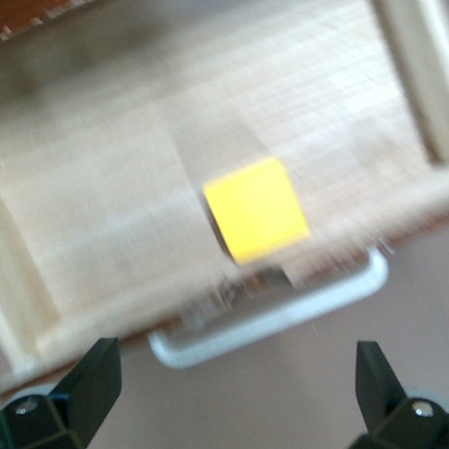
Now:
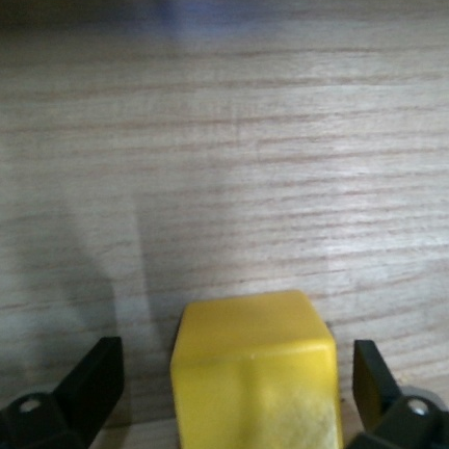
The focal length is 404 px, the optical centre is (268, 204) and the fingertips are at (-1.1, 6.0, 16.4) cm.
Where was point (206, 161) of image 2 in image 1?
[201, 104]
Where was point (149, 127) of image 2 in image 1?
[166, 94]
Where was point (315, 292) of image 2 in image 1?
[285, 160]
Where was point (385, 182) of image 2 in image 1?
[306, 86]
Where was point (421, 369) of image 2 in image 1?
[367, 191]
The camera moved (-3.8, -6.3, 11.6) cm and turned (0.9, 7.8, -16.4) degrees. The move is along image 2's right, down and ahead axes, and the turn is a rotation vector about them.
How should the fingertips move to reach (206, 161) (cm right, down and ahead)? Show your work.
Same point in image 1: (201, 104)
Lens distortion: small
Without the rotation = (201, 104) rotated by (-0.9, -7.8, 16.4) degrees = (175, 85)
Shift in y = 85 − 161 = -76 px
Pixels from centre = 85 − 204 = -119 px
Depth = (focal length × move down − pixels from centre × move ahead) / shift = (404 × (-6.3) − (-119) × 11.6) / (-76) = (-2545.2 − (-1380.4)) / (-76) = -1164.8 / (-76) = 15.3 cm
Right of the camera = (x − centre x) × depth / focal length = (206 − 268) × 15.3 / 404 = -2.3 cm
Down from the camera = (y − centre y) × depth / focal length = (161 − 204) × 15.3 / 404 = -1.6 cm
Offset = (right, down, depth) − fingertips = (-2.3, -1.6, 15.3) − (-1.1, 6.0, 16.4) = (-1.2, -7.6, -1.1) cm
Would closing now pinch that exact spot? no
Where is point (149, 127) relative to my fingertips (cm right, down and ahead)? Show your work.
Same point in image 1: (166, 94)
Lens distortion: small
Without the rotation = (166, 94) rotated by (-0.9, -7.8, 16.4) degrees = (143, 63)
Shift in y = 63 − 127 = -64 px
Pixels from centre = 63 − 204 = -141 px
Depth = (focal length × move down − pixels from centre × move ahead) / shift = (404 × (-6.3) − (-141) × 11.6) / (-64) = (-2545.2 − (-1635.6)) / (-64) = -909.6 / (-64) = 14.2 cm
Right of the camera = (x − centre x) × depth / focal length = (149 − 268) × 14.2 / 404 = -4.2 cm
Down from the camera = (y − centre y) × depth / focal length = (127 − 204) × 14.2 / 404 = -2.7 cm
Offset = (right, down, depth) − fingertips = (-4.2, -2.7, 14.2) − (-1.1, 6.0, 16.4) = (-3.1, -8.7, -2.2) cm
Would closing now pinch that exact spot? no
